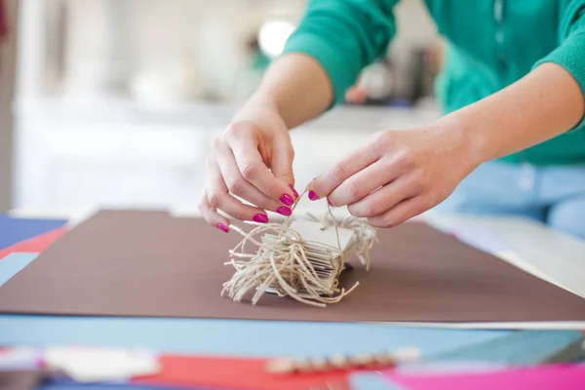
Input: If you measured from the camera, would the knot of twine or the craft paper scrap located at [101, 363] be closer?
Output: the craft paper scrap
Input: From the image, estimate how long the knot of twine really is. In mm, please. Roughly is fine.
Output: about 131 mm
